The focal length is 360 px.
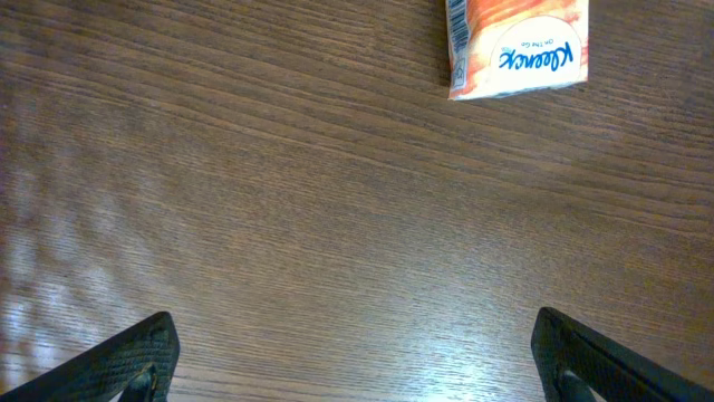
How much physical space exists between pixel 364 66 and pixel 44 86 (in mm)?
155

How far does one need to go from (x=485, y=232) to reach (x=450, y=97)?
0.08 metres

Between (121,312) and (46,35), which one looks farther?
(121,312)

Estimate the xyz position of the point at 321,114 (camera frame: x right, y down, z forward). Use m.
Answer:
(-0.018, -0.043, 0.178)

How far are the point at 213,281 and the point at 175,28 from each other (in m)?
0.13

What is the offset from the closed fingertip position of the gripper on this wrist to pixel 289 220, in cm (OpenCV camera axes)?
(-3.5, -2.4, 9.5)

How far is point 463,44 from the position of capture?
0.483 feet

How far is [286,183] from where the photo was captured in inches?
7.32

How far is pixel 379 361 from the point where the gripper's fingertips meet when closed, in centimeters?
13.1

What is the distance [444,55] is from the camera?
0.17 metres

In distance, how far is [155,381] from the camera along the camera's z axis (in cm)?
8.5

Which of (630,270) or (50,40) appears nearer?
(50,40)

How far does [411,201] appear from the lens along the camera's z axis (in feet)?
0.62

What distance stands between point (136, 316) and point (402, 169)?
0.17 m

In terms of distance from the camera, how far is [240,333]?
206 mm

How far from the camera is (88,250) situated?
7.58 inches

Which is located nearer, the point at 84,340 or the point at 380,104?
the point at 380,104

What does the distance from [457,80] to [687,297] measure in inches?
7.44

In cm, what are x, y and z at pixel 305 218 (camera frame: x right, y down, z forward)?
(-2.8, 0.9, 19.0)

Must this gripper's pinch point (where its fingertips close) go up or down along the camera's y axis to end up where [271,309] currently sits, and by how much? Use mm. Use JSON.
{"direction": "down", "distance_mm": 27}

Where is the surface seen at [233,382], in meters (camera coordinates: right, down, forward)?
(-0.074, 0.107, 0.213)

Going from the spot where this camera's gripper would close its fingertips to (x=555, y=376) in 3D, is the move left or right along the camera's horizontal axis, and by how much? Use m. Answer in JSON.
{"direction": "right", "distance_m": 0.048}

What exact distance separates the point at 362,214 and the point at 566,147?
4.34 inches

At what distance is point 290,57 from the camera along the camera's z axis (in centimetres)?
17.2

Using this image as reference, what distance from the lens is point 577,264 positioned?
200mm
